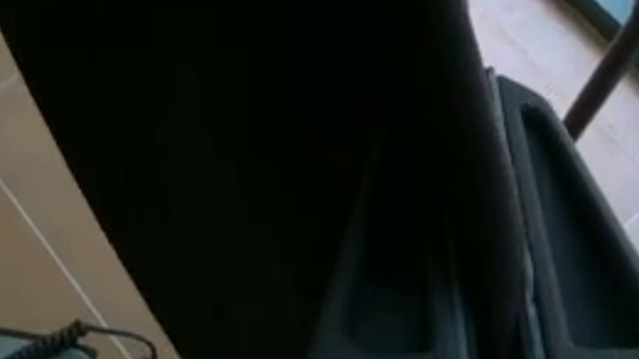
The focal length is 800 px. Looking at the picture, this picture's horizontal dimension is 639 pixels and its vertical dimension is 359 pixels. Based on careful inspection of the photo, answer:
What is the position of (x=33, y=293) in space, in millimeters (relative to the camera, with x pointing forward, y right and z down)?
(1182, -400, 161)

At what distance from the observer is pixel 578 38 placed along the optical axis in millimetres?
1445

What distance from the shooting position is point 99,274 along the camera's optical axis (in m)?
1.20

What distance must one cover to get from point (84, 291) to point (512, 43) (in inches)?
33.23

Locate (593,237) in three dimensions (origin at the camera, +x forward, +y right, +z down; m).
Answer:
(0.107, 0.038, 0.008)

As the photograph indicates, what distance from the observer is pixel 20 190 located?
48.79 inches

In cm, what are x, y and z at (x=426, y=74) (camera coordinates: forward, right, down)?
(10.5, 1.5, -1.4)

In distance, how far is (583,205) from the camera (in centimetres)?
11.0

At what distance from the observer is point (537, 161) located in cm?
11.8

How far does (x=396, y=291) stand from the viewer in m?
0.10

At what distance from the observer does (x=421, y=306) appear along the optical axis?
0.10 metres

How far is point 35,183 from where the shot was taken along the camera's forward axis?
1.25 meters

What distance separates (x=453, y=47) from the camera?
103 millimetres
